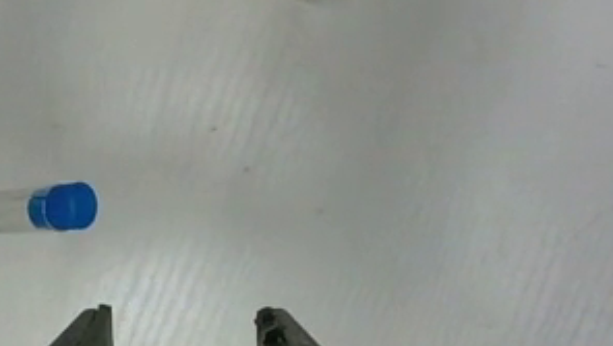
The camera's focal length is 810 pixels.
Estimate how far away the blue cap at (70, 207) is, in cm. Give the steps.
Physical span ≈ 1.8 cm
Endpoints: (27, 207), (96, 207)
Span in the image = 96 - 27 = 69 px
Distance = focal length · physical span / span in the image = 810 · 1.8 / 69 = 21.1 cm
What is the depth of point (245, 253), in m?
0.318
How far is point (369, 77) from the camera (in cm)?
29.8
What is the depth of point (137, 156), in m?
0.330
